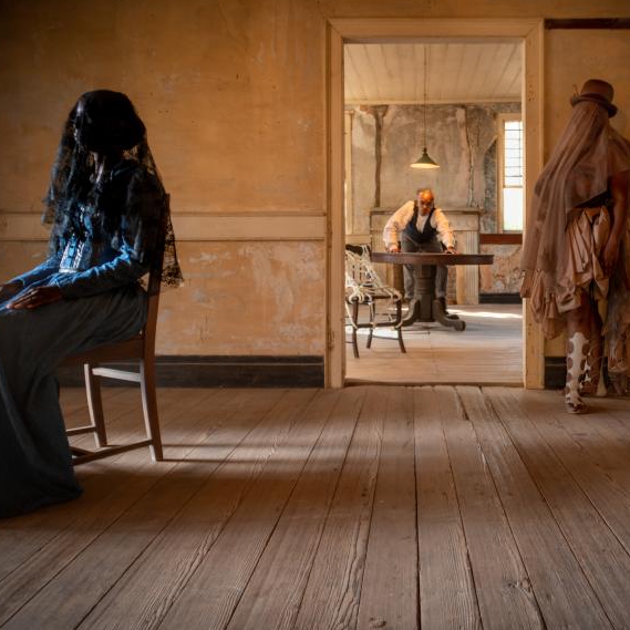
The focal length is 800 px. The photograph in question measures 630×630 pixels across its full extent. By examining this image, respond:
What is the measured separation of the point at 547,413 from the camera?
413 cm

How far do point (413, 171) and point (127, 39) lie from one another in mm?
8499

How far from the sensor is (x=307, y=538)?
2236 mm

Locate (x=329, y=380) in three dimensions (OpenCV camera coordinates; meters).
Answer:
(0.09, 0.41, 5.04)

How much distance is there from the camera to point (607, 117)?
4170 mm

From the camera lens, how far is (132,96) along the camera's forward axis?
5.04 m

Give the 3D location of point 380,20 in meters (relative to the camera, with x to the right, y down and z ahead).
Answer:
(0.40, -1.80, 4.89)

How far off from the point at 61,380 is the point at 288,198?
1872 mm

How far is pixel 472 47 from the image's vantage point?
9796mm

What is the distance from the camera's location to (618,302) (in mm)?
4291

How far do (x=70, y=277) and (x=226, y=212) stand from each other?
2.35m

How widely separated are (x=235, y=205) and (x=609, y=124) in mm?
2243

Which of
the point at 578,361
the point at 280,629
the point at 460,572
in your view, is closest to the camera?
the point at 280,629

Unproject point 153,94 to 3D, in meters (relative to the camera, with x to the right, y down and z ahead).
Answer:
(-1.02, -1.38, 5.03)

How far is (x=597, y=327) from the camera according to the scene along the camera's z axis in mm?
4283

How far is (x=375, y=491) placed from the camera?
2713 mm

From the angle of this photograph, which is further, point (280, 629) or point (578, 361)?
point (578, 361)

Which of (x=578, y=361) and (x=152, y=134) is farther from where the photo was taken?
(x=152, y=134)

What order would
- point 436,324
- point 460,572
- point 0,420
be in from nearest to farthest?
point 460,572 → point 0,420 → point 436,324

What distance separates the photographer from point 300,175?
197 inches

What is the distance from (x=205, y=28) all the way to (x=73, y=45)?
2.76ft

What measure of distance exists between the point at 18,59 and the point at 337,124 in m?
2.07

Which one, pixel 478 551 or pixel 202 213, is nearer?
pixel 478 551
